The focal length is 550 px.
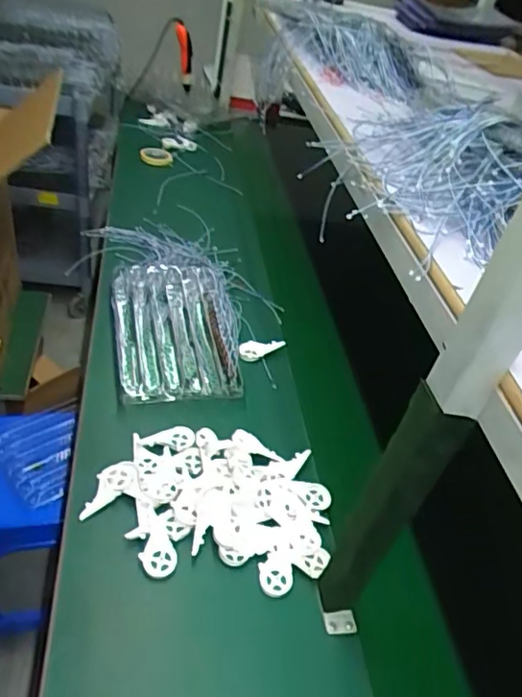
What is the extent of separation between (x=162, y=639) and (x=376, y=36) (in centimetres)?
113.1

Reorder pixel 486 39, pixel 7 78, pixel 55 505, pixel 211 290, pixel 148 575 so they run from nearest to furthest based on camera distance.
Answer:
pixel 148 575 → pixel 55 505 → pixel 211 290 → pixel 7 78 → pixel 486 39

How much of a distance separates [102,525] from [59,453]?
42.6 cm

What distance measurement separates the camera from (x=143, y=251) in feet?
4.149

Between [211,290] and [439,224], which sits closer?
[439,224]

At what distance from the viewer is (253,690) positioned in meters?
0.674

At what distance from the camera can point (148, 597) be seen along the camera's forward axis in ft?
2.375

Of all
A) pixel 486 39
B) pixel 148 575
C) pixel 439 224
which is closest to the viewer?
pixel 439 224

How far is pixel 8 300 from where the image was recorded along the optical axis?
4.016ft

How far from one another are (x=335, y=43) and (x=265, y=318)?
546mm

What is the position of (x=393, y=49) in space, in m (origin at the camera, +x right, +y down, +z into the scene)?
(0.270, -0.608, 1.121)

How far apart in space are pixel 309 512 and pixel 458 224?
0.473m

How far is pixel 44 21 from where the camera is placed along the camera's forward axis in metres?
1.661

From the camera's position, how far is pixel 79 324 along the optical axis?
83.39 inches

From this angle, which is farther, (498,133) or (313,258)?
(313,258)

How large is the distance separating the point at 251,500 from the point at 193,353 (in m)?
0.338

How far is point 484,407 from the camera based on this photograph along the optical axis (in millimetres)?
483

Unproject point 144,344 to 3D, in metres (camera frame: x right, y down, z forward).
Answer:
(-0.220, -0.008, 1.040)

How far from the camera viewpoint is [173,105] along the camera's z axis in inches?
66.06

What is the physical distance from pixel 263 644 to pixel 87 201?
150.8 cm

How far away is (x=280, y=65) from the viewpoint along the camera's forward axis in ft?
3.660

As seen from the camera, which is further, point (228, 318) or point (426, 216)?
point (228, 318)

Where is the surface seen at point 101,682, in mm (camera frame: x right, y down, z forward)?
(-191, 398, 658)
